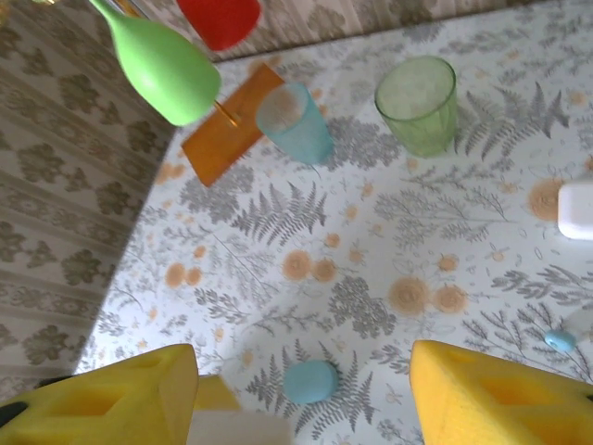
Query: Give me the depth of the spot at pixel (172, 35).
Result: 36.4 cm
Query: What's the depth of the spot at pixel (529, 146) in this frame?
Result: 38.9 cm
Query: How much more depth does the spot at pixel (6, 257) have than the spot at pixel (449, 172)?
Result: 14.8 cm
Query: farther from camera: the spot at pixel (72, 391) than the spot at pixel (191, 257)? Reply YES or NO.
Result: NO
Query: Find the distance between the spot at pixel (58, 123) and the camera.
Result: 61.5 cm
